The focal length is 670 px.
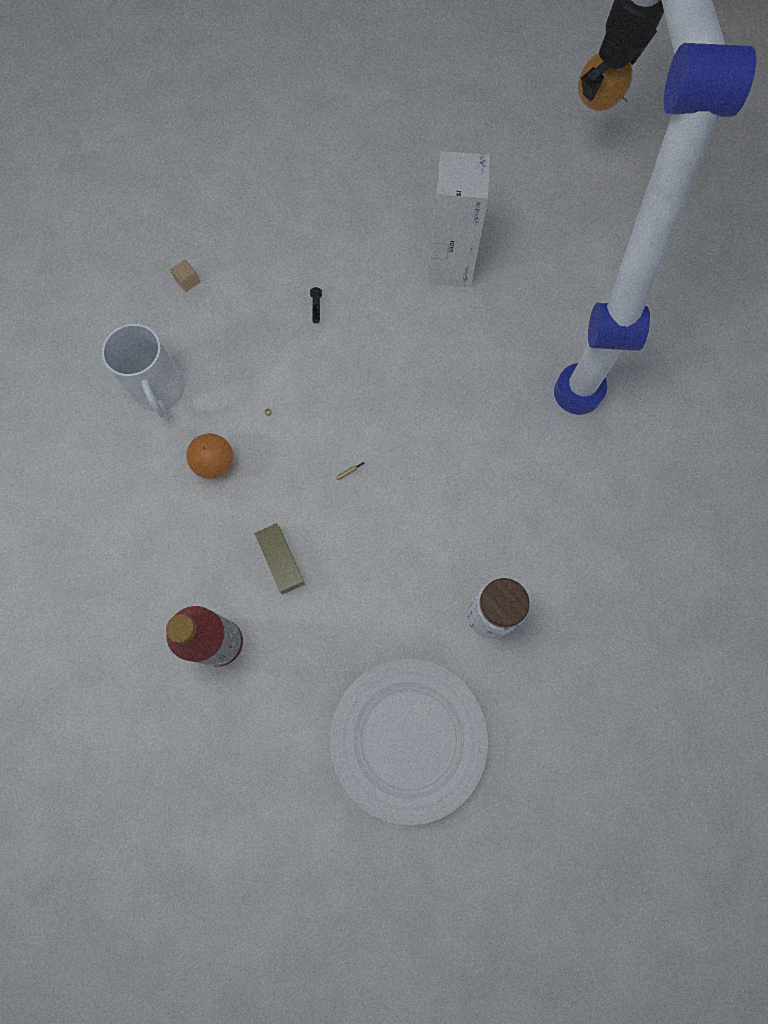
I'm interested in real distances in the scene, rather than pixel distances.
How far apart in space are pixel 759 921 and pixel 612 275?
2.999 ft

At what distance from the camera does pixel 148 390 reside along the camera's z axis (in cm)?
91.2

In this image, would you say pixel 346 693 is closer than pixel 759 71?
Yes

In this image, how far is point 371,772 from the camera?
33.97 inches

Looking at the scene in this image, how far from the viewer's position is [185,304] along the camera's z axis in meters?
1.059

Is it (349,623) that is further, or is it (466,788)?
(349,623)

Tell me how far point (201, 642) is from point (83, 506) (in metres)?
0.339

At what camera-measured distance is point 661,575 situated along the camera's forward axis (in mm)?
936

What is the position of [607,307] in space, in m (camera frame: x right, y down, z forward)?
(0.269, -0.246, 0.810)

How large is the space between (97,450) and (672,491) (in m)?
0.842

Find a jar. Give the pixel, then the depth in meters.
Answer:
[498,608], 0.796 meters

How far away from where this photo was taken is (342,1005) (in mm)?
798

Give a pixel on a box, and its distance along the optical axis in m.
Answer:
(458,217), 0.915 m

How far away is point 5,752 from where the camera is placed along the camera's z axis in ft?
2.882

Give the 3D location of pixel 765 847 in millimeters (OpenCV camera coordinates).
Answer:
(477, 420, 841)

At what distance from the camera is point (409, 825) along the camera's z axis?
2.792ft

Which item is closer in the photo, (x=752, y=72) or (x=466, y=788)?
(x=752, y=72)

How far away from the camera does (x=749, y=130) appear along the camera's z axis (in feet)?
3.754

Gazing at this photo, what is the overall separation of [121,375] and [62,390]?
0.181 m
